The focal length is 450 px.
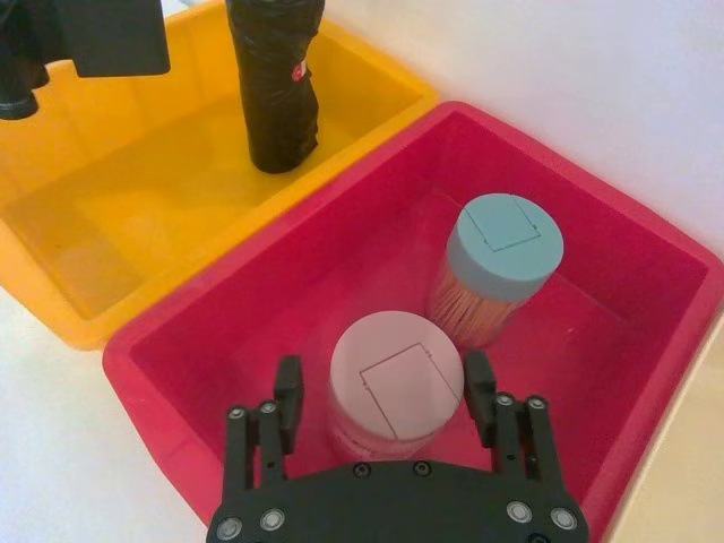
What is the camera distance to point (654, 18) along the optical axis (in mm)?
212

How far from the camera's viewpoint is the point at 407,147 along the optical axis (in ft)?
0.81

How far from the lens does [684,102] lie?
222 mm

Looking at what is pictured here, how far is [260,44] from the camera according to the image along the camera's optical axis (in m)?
0.21

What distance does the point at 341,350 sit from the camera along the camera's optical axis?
0.537 ft

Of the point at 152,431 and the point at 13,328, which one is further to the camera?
the point at 13,328

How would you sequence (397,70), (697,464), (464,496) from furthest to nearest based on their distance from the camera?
(397,70)
(697,464)
(464,496)

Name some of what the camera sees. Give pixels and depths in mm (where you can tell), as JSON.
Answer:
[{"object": "blue-lidded jar", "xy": [503, 256], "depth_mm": 190}, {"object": "pink-lidded jar", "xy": [396, 384], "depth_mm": 154}, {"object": "garbage bag", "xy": [275, 84]}]

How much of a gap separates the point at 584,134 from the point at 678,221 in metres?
0.07

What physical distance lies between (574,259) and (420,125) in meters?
0.12

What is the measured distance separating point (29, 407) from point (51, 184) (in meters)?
0.14

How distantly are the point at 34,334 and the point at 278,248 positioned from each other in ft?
0.47

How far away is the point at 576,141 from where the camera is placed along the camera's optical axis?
0.884 feet

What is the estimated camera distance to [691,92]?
0.22 meters

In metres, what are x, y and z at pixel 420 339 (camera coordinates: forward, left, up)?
(0.170, -0.021, -0.026)

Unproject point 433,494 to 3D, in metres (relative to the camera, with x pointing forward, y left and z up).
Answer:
(0.102, -0.016, -0.051)

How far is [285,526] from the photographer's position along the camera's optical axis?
0.10 metres

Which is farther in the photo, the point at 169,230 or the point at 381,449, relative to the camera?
the point at 169,230
